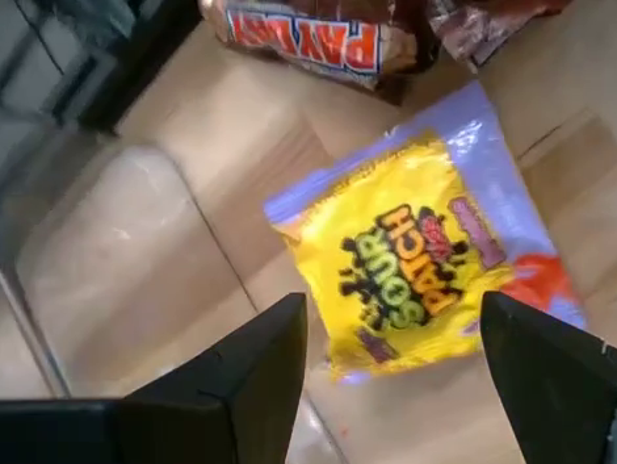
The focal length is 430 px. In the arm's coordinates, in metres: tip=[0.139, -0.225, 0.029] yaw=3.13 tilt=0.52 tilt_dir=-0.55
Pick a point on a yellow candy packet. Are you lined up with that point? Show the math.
Yellow candy packet: at (411, 268)
Going straight down, the gripper lands at: (438, 284)
Gap right in the picture ~ -0.009 m
Gap up in the picture ~ 0.004 m
Picture right, in the arm's axes = (cos(yaw), sin(yaw)) = (cos(3.13), sin(3.13)) = (-1.000, 0.012)
Picture up, in the arm's axes = (-sin(yaw), cos(yaw)) = (-0.012, -1.000)
Move = gap right * picture right + gap up * picture up = -0.009 * (-1.000, 0.012) + 0.004 * (-0.012, -1.000) = (0.009, -0.004) m
Goal = tip + move = (0.139, -0.225) + (0.009, -0.004) = (0.148, -0.229) m
Distance to move = sqrt(0.009**2 + (-0.004)**2) = 0.010 m
Lined up (within 0.02 m)? 0.010 < 0.02, so yes
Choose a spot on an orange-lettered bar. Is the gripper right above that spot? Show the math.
Orange-lettered bar: at (306, 33)
Going straight down, the gripper lands at: (438, 284)
Gap right in the picture ~ -0.039 m
Gap up in the picture ~ 0.078 m
Picture right, in the arm's axes = (cos(yaw), sin(yaw)) = (cos(3.13), sin(3.13)) = (-1.000, 0.012)
Picture up, in the arm's axes = (-sin(yaw), cos(yaw)) = (-0.012, -1.000)
Move = gap right * picture right + gap up * picture up = -0.039 * (-1.000, 0.012) + 0.078 * (-0.012, -1.000) = (0.038, -0.078) m
Goal = tip + move = (0.139, -0.225) + (0.038, -0.078) = (0.177, -0.303) m
Distance to move = sqrt(0.038**2 + (-0.078)**2) = 0.087 m
Lined up (within 0.02 m)? 0.087 >= 0.02, so no
